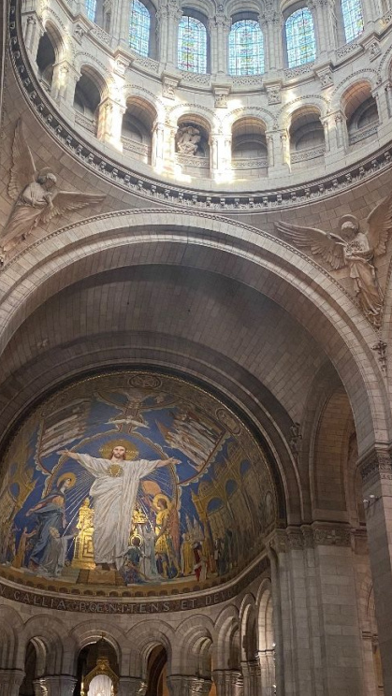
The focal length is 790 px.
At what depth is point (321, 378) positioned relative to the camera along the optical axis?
894 inches

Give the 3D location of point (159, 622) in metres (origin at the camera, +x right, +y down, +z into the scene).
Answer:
(-1.36, 10.24, 30.18)

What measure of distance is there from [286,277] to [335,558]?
8229 mm

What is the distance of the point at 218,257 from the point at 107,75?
587 cm

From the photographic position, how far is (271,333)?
76.2 feet

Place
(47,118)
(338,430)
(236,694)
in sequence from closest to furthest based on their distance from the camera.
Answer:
(47,118), (338,430), (236,694)

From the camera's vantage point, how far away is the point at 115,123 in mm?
20700

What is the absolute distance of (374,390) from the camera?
18.1 m

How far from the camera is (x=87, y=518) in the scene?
2971cm

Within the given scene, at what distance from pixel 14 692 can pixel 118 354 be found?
12.6 metres

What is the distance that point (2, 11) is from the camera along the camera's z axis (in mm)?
14483

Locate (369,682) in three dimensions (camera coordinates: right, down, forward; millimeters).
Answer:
(4540, 8753, 21125)

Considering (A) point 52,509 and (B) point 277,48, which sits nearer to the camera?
(B) point 277,48

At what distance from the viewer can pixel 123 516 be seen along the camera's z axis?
2994 cm

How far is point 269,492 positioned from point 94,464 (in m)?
6.98

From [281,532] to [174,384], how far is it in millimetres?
5724

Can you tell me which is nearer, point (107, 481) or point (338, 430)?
point (338, 430)

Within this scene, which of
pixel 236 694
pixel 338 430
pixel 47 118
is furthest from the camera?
pixel 236 694

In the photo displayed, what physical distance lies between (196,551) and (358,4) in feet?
63.8

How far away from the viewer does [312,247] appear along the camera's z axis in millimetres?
19827

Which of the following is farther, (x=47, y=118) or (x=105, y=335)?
(x=105, y=335)

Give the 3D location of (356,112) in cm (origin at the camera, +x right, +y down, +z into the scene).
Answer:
(443, -648, 2147)

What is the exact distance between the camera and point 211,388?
2471 cm
